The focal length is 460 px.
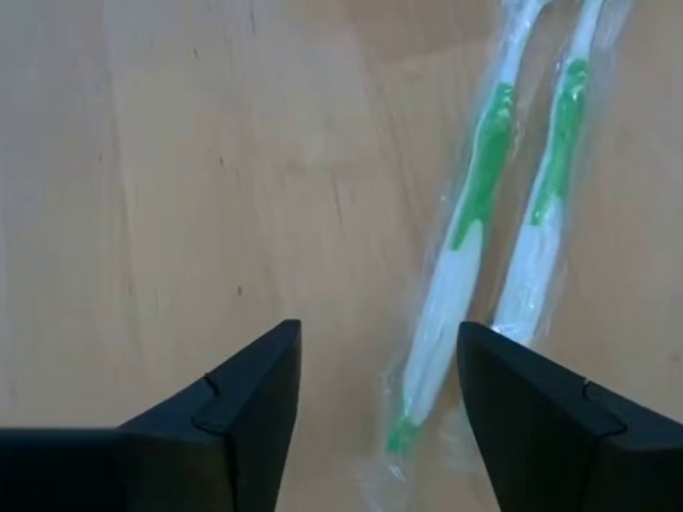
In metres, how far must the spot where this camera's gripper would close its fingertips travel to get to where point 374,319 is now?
0.04

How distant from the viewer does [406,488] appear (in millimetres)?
134

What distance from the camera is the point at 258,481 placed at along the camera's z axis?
0.07 m

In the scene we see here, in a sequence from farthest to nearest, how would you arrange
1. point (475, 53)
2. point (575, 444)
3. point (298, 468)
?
point (475, 53), point (298, 468), point (575, 444)

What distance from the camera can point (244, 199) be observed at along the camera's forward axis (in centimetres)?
15.9

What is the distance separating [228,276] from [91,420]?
0.211 feet

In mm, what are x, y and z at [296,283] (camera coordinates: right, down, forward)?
(-15, 9, 150)

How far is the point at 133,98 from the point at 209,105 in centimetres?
3.1

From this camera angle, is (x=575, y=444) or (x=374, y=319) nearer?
(x=575, y=444)

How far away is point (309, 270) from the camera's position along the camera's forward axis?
0.495 feet

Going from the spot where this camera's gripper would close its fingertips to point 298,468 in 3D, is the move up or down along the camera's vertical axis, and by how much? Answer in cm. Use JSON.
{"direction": "down", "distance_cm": 4.4}

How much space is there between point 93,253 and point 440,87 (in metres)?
0.14

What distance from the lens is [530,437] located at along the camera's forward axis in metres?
0.07

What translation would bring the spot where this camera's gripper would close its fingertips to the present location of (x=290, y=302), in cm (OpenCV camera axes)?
(-2.5, -0.5, 4.0)

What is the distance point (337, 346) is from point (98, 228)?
0.311ft

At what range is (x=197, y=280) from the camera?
0.15m

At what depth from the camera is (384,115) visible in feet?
0.53

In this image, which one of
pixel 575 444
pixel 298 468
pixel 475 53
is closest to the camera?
pixel 575 444

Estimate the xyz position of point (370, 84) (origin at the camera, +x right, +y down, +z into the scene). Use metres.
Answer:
(0.010, -0.061, 0.163)

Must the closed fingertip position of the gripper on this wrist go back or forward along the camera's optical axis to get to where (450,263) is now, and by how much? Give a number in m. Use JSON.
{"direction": "forward", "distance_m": 0.031}

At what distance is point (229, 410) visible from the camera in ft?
0.21

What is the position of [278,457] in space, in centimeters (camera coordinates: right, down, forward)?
(-1.2, 3.7, 8.4)

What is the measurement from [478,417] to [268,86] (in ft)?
0.43

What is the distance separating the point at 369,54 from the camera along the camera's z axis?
0.544ft

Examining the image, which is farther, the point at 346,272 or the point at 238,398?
the point at 346,272

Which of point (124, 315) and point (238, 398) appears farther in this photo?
point (124, 315)

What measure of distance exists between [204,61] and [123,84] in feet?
0.11
